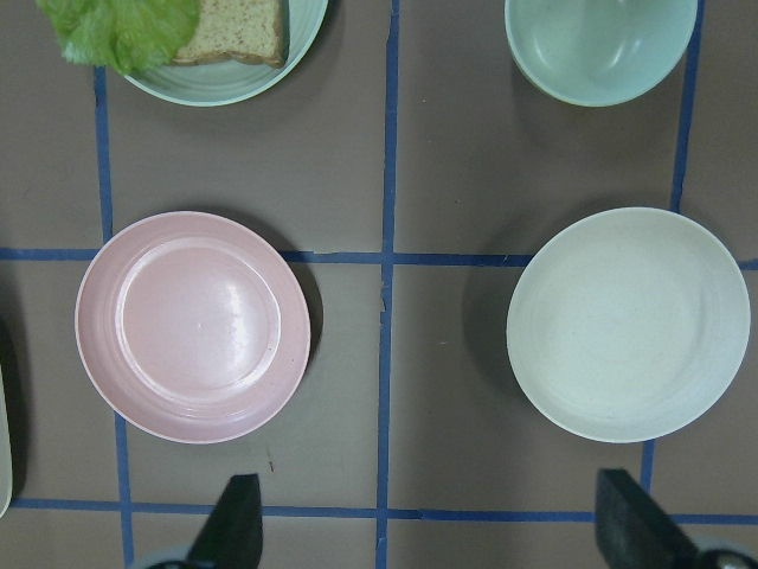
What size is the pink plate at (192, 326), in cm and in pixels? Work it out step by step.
Physical span: about 20.3 cm
Edge pixels: (75, 328), (309, 328)
Span in pixels = 309 - 75 = 234 px
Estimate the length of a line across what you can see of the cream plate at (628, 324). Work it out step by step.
Physical span: about 20.0 cm
Edge pixels: (628, 208), (628, 442)
Span in pixels = 442 - 208 = 234 px
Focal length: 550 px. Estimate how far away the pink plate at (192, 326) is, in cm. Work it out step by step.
Distance from the camera = focal length * physical span / span in pixels = 550 * 20.3 / 234 = 47.7 cm
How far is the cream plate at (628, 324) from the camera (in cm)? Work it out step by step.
Distance from the camera = focal length * physical span / span in pixels = 550 * 20.0 / 234 = 47.0 cm
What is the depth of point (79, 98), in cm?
46.0
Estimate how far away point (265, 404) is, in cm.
48.9
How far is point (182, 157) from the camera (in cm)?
46.7
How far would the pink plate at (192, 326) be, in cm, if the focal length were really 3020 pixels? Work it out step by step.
Distance from the camera = focal length * physical span / span in pixels = 3020 * 20.3 / 234 = 262.0 cm
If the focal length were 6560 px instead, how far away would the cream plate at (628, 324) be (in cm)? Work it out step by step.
Distance from the camera = focal length * physical span / span in pixels = 6560 * 20.0 / 234 = 560.7 cm
